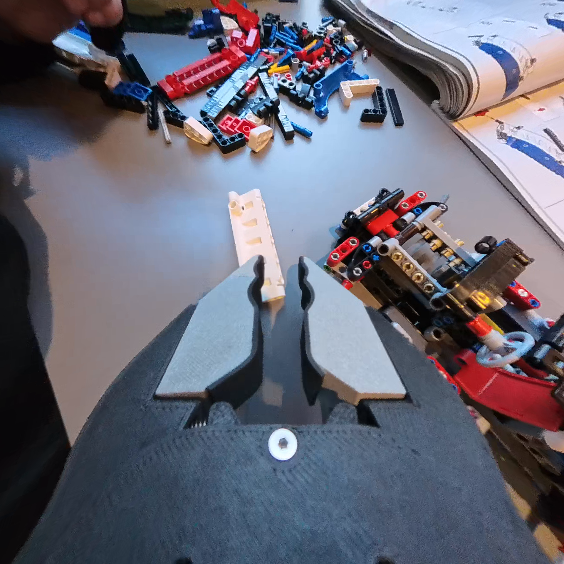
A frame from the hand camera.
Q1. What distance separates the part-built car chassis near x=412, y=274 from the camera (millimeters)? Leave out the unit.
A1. 137

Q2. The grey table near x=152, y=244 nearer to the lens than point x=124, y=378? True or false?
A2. false

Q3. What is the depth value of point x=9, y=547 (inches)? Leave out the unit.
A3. 5.5

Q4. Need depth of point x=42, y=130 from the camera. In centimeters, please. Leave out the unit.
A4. 20.8

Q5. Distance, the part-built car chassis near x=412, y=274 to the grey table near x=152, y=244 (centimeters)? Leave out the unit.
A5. 17.7

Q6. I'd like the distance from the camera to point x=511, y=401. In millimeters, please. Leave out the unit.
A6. 113

